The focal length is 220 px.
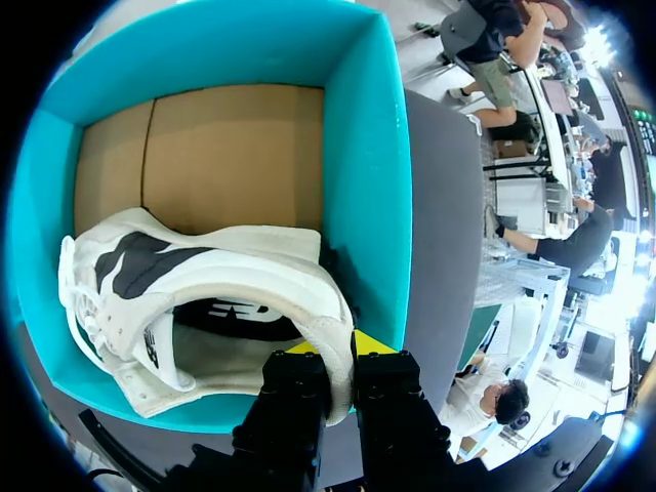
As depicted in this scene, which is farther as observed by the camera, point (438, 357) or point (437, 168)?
point (438, 357)

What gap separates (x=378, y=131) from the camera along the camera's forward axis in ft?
0.391

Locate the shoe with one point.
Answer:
[205,272]

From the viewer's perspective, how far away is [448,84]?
48.59 inches

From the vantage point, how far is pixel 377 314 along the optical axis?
14.1 cm

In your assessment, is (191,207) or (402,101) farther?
(191,207)

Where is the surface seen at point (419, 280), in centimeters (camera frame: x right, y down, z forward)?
(11.7, 4.3, 31.3)

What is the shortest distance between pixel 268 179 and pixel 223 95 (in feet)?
0.389

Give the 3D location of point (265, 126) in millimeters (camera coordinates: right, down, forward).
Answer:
(-81, -134, 192)

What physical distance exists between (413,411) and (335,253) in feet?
0.533

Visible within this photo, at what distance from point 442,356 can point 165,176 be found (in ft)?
1.743

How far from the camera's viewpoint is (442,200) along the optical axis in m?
0.306

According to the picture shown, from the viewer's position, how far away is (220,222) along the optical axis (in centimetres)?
19.4

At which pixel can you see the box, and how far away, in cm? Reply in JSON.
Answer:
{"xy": [364, 155], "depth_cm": 14.0}

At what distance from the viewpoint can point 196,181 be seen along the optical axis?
0.577 ft

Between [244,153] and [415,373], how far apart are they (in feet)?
0.756

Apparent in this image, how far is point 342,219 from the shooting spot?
18.5 centimetres

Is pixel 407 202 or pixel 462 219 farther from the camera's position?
pixel 462 219

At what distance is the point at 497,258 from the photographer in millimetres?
1653
